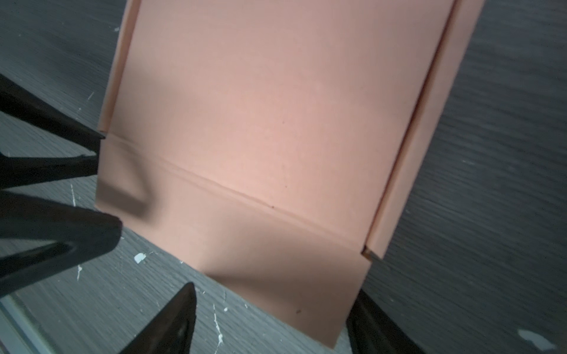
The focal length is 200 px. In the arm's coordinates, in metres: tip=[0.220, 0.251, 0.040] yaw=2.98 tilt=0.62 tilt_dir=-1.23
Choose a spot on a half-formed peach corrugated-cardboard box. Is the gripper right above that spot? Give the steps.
Half-formed peach corrugated-cardboard box: pixel (272, 107)
Spot straight below the gripper: (268, 291)
Gap right in the picture ~ 0.008 m
Gap up in the picture ~ 0.077 m
Picture right, in the arm's axes = (cos(yaw), sin(yaw)) = (cos(2.98), sin(2.98)) = (-0.987, 0.161)
Picture up, in the arm's axes = (-sin(yaw), cos(yaw)) = (-0.161, -0.987)
Move = gap right * picture right + gap up * picture up = 0.008 * (-0.987, 0.161) + 0.077 * (-0.161, -0.987) = (-0.020, -0.075) m
Goal = tip + move = (0.220, 0.251) + (-0.020, -0.075) = (0.200, 0.176) m
Length of the move = sqrt((-0.020)**2 + (-0.075)**2) = 0.078 m
Lined up (within 0.02 m)? 0.078 >= 0.02, so no
